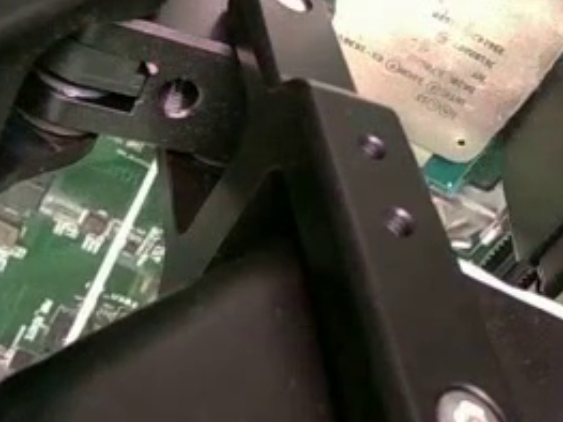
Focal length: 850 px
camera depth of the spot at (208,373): 6.9 cm
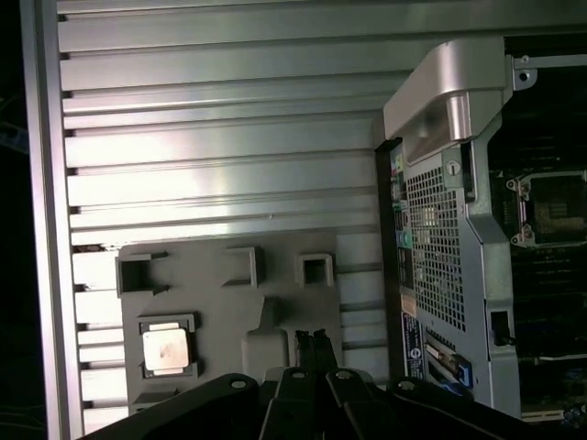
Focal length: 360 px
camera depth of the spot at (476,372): 22.0 cm
